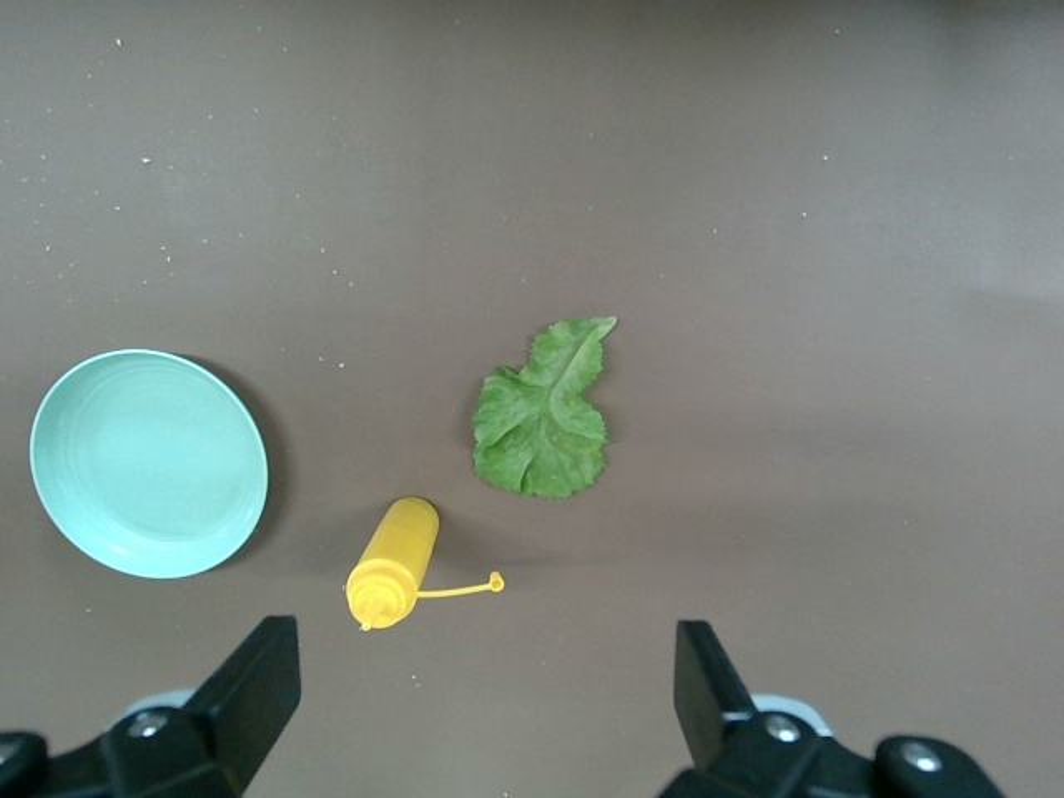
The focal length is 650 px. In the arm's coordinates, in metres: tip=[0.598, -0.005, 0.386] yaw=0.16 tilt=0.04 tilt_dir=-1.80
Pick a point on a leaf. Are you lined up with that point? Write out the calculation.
Leaf: at (537, 431)
Going straight down, the gripper lands at: (525, 405)
Error right in the image ~ 0.009 m
Error up in the image ~ -0.023 m
Image right, in the arm's axes = (cos(yaw), sin(yaw)) = (cos(0.16), sin(0.16)) = (0.987, 0.159)
Image up, in the arm's axes = (-sin(yaw), cos(yaw)) = (-0.159, 0.987)
Move = error right * image right + error up * image up = 0.009 * (0.987, 0.159) + (-0.023) * (-0.159, 0.987) = (0.013, -0.021) m
New position = tip + move = (0.598, -0.005) + (0.013, -0.021) = (0.611, -0.026) m
Distance to move = sqrt(0.013**2 + (-0.021)**2) = 0.025 m
Lined up (within 0.02 m)? 0.025 >= 0.02, so no
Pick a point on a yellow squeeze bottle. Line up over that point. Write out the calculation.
Yellow squeeze bottle: at (386, 581)
Going straight down, the gripper lands at: (525, 405)
Error right in the image ~ -0.090 m
Error up in the image ~ -0.095 m
Image right, in the arm's axes = (cos(yaw), sin(yaw)) = (cos(0.16), sin(0.16)) = (0.987, 0.159)
Image up, in the arm's axes = (-sin(yaw), cos(yaw)) = (-0.159, 0.987)
Move = error right * image right + error up * image up = -0.090 * (0.987, 0.159) + (-0.095) * (-0.159, 0.987) = (-0.074, -0.108) m
New position = tip + move = (0.598, -0.005) + (-0.074, -0.108) = (0.524, -0.113) m
Distance to move = sqrt((-0.074)**2 + (-0.108)**2) = 0.131 m
Lined up before moving (within 0.02 m)? 0.131 >= 0.02, so no
